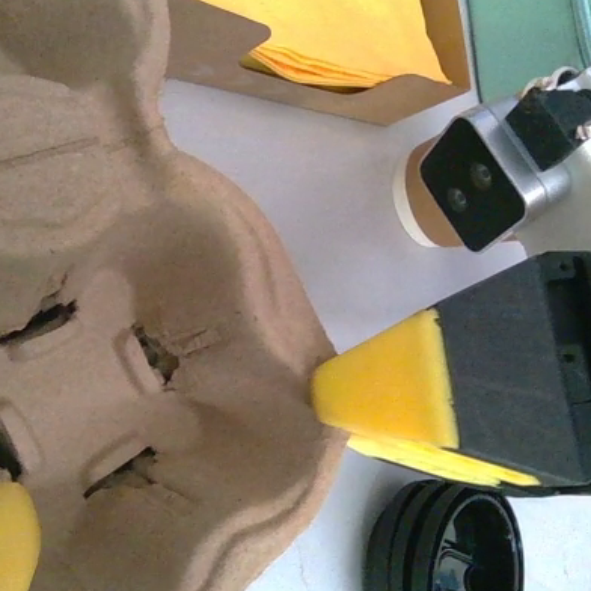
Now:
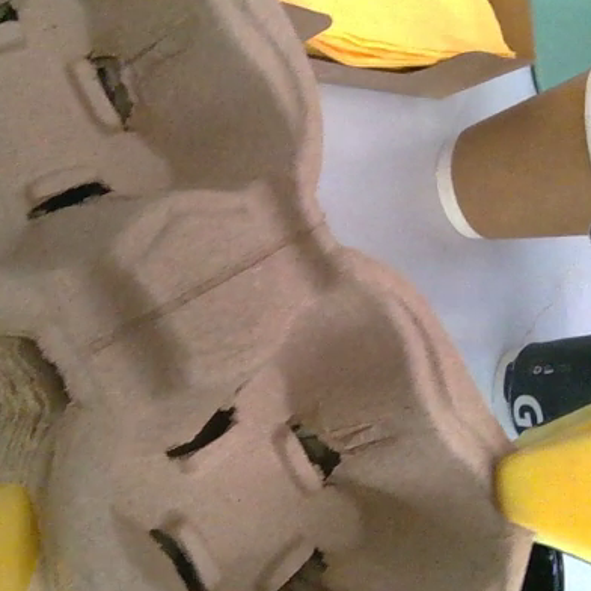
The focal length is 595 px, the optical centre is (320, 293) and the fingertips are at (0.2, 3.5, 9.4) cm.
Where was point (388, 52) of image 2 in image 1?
[328, 70]
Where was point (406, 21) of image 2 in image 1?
[346, 45]
